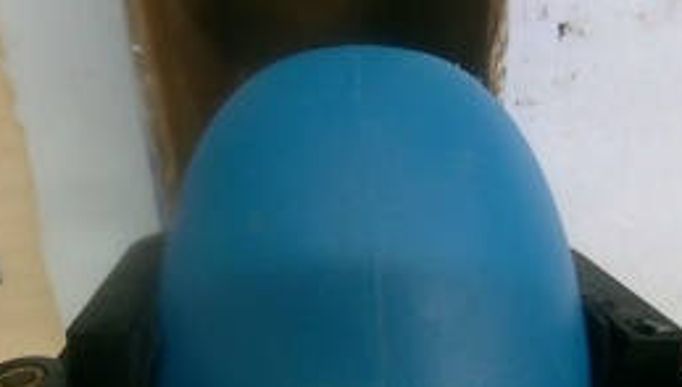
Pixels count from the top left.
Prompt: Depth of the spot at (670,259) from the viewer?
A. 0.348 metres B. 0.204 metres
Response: A.

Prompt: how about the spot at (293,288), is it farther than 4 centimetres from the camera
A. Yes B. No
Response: A.

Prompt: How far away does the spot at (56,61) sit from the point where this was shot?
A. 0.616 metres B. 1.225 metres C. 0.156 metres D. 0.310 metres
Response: D.

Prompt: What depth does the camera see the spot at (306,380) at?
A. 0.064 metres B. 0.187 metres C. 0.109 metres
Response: A.

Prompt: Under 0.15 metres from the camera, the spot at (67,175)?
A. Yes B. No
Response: B.

